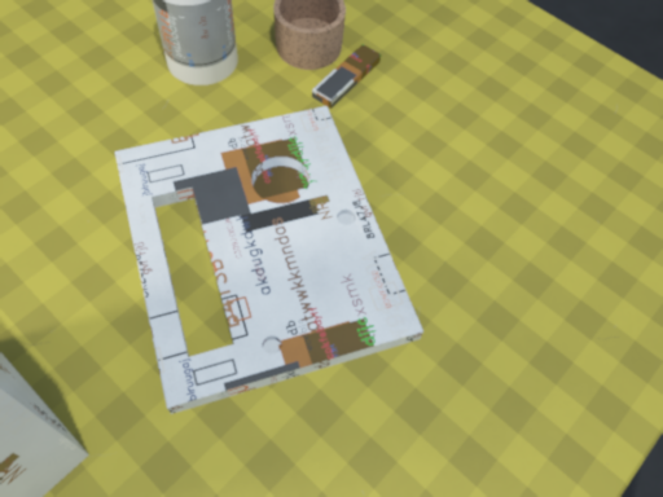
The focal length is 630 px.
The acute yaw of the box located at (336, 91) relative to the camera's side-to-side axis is 53 deg.
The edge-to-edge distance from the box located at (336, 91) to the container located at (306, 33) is 0.009 m.
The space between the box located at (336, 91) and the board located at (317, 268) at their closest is 0.007 m.
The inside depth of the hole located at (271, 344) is 0.005 m.
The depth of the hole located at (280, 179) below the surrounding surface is 0.008 m.
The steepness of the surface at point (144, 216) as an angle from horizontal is 0 deg.
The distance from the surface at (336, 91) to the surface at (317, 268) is 0.129 m.
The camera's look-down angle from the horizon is 60 deg.
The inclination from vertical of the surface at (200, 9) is 0 deg.
